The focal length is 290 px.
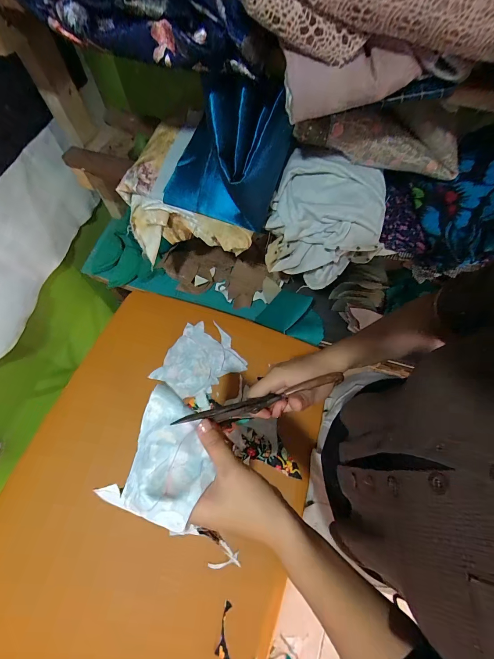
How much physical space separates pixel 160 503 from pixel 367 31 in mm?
459

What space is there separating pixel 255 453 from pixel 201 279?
0.437 m

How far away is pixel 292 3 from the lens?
25.7cm

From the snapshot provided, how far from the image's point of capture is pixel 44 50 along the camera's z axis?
496 mm

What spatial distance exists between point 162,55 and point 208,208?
19.7 centimetres

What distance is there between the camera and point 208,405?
558 mm

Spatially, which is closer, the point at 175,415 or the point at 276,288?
the point at 175,415

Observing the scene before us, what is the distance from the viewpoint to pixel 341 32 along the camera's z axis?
0.278 meters

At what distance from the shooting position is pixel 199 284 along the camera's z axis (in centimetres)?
74.9

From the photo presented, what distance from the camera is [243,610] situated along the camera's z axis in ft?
1.447

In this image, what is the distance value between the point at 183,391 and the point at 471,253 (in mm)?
528

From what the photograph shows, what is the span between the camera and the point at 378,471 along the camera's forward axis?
26.0 cm

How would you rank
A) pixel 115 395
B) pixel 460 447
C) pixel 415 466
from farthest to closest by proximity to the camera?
pixel 115 395, pixel 415 466, pixel 460 447

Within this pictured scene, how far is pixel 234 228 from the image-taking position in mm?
512

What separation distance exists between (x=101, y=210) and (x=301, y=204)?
662mm

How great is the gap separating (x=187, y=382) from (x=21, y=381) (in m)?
0.535

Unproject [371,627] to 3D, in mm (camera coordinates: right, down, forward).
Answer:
(101, 241, 238)

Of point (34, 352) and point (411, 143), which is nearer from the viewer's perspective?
point (411, 143)

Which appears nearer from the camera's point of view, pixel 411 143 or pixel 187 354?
pixel 411 143

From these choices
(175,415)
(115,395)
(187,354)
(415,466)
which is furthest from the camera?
(187,354)

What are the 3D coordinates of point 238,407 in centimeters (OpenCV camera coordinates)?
(-0.9, 8.0, 29.9)

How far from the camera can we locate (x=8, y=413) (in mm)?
775

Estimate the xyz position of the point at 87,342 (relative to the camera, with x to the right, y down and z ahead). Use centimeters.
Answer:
(-53.0, 4.3, 97.6)
